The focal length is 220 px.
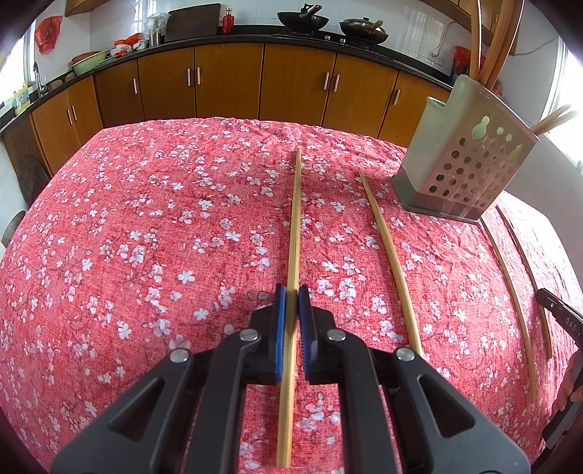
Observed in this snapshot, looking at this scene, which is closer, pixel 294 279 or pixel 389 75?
pixel 294 279

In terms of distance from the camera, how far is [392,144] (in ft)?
0.968

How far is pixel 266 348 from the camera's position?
0.074 meters

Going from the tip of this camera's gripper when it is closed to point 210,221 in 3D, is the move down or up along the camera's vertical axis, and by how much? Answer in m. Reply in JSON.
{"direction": "up", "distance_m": 0.047}

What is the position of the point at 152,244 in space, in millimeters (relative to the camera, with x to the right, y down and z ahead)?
(-99, 5, 138)

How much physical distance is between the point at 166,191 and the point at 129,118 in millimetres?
1488

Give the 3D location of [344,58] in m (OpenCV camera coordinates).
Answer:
(0.284, -0.957, 0.889)

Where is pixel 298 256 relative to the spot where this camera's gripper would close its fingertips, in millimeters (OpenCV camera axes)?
(5, -23, 15)

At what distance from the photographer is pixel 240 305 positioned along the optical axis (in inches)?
4.84

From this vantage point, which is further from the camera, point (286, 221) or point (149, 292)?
point (286, 221)

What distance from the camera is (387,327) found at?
124 mm

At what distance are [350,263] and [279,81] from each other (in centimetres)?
121.7

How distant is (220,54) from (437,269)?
4.264ft

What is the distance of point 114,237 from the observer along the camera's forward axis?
13.6cm

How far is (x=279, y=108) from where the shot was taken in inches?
44.63

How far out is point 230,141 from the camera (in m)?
0.236

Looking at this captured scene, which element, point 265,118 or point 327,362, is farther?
point 265,118

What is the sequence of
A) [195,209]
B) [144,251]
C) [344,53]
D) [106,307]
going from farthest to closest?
1. [344,53]
2. [195,209]
3. [144,251]
4. [106,307]

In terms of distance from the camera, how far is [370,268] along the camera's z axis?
0.496 ft

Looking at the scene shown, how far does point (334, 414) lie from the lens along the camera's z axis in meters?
0.089

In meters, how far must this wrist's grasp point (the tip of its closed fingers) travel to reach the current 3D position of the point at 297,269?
0.018

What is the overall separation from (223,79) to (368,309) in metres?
1.303

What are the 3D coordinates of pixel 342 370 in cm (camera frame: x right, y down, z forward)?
(1.7, 4.2, 6.2)

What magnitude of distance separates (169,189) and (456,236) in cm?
28.8

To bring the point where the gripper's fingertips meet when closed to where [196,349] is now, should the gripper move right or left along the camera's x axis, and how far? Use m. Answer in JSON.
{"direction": "left", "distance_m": 0.050}

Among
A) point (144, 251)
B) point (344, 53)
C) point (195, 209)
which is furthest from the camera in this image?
point (344, 53)

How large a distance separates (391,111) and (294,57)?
2.191ft
